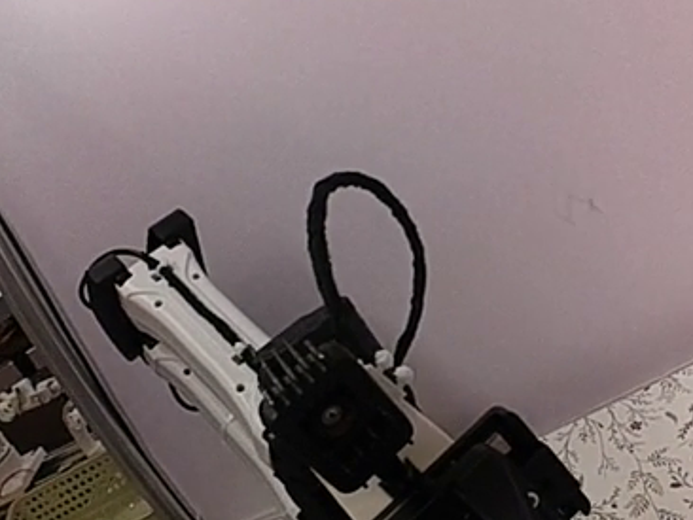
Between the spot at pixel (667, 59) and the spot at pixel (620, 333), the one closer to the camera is the spot at pixel (667, 59).
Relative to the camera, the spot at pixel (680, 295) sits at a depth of 68.4 centimeters.
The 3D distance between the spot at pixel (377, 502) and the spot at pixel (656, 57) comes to 56.9 centimeters.
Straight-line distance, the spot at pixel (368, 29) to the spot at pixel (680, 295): 46.1 centimeters.
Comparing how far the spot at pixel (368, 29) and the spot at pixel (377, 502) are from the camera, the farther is the spot at pixel (368, 29).
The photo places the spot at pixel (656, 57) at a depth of 60.3 centimeters.
